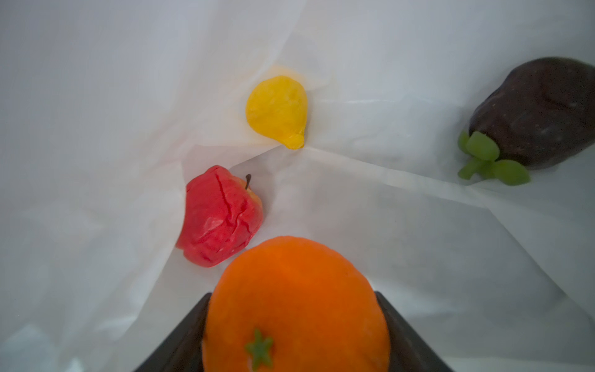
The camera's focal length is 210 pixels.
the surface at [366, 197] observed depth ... 17.9 centimetres
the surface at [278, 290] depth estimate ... 6.7 centimetres
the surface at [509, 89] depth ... 12.8 centimetres
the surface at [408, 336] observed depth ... 6.7 centimetres
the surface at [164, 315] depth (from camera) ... 21.8 centimetres
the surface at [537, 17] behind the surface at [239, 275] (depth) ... 9.4 centimetres
